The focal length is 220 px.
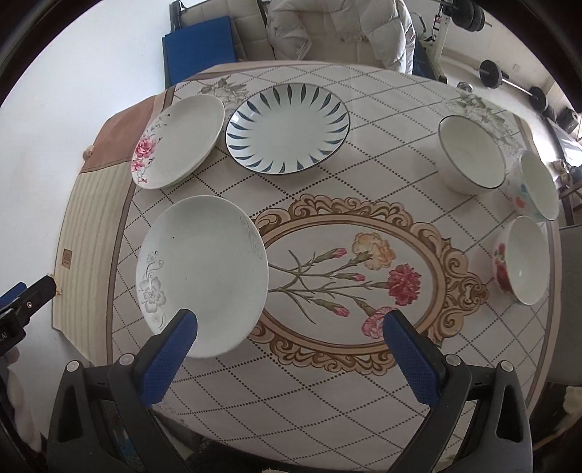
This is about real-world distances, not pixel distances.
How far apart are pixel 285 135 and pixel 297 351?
29.7cm

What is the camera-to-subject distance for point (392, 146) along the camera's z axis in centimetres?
27.4

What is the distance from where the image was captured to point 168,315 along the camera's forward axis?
27.9 cm

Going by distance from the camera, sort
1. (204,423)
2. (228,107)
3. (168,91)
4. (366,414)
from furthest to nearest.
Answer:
(168,91) → (228,107) → (204,423) → (366,414)

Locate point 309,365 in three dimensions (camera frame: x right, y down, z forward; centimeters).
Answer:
(2.5, 14.3, 24.0)

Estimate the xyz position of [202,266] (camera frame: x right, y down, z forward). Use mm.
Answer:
(-118, 28, 288)

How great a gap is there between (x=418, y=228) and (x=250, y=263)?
8.38 inches

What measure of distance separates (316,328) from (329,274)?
66mm

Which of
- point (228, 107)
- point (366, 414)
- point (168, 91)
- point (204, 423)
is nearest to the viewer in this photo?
point (366, 414)

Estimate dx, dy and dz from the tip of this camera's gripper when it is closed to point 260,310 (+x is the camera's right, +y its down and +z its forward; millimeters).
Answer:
(-33, 35, 110)

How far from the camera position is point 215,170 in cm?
31.6

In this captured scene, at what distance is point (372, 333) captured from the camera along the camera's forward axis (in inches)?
9.26

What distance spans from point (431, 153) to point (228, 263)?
1.083 ft

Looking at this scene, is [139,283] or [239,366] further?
[139,283]

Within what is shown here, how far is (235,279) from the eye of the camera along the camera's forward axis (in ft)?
0.890

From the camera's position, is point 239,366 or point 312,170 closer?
point 239,366

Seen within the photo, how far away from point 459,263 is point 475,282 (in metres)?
0.039

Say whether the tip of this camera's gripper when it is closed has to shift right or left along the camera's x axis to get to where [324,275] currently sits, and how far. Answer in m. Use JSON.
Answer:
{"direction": "right", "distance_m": 0.040}

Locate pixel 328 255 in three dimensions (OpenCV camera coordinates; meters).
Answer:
(0.047, 0.011, 0.262)

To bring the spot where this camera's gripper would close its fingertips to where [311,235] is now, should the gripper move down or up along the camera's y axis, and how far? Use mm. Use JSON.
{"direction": "up", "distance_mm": 49}

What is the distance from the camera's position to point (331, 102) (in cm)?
28.4

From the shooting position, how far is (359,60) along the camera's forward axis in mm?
648

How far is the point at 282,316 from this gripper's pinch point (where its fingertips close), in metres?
0.137

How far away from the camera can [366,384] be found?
22.3 cm

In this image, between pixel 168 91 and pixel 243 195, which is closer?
pixel 243 195

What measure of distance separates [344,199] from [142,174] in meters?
0.345

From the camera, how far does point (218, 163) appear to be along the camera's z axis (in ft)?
1.044
